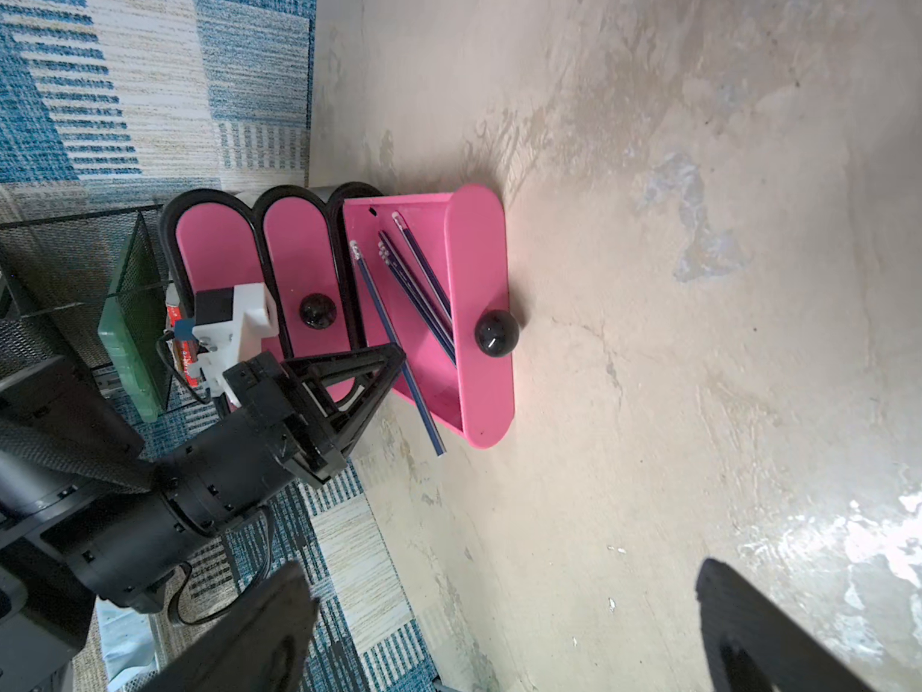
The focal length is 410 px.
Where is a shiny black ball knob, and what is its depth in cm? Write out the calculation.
Pixel: (495, 333)
Endpoints: (475, 333), (519, 333)
Span in the image = 519 - 475 = 44 px
True span ≈ 3.0 cm
Distance from the camera = focal length × true span / span in the image = 410 × 3.0 / 44 = 28.0 cm
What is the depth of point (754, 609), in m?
0.078
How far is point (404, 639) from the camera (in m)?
0.803
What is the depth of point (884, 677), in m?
0.171
